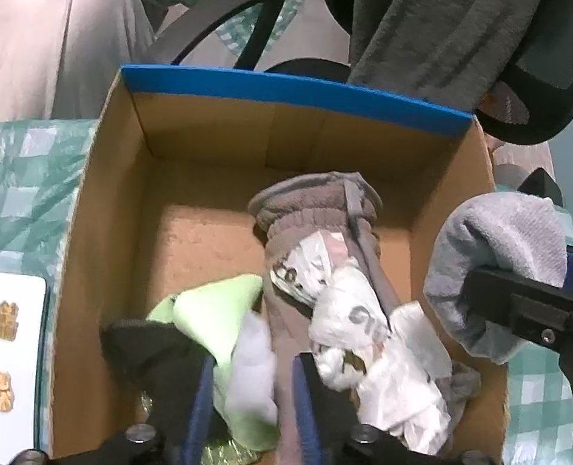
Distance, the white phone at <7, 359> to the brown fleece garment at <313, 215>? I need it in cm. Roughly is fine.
25 cm
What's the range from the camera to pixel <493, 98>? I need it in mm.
524 mm
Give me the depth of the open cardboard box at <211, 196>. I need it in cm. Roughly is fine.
28 cm
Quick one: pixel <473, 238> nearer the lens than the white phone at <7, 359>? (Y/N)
Y
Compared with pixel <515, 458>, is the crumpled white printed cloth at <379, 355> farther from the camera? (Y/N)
N
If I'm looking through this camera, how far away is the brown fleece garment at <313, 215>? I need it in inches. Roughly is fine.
9 in
